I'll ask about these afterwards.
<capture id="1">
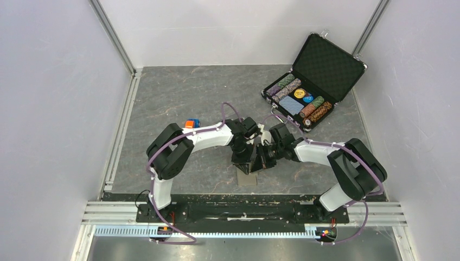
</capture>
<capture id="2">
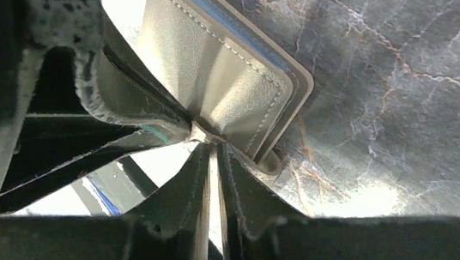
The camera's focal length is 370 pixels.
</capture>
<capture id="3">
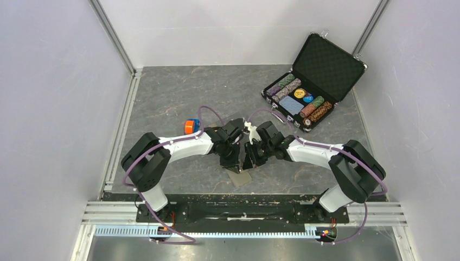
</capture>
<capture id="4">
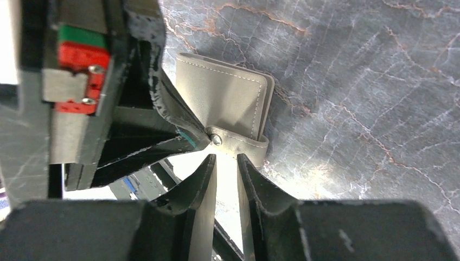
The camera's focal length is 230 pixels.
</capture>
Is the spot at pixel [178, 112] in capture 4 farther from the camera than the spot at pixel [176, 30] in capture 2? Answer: No.
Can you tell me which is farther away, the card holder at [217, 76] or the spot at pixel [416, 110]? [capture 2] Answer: The card holder at [217, 76].
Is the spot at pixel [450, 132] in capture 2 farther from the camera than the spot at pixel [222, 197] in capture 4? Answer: No.
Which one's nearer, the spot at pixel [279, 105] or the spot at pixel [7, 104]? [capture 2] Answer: The spot at pixel [7, 104].
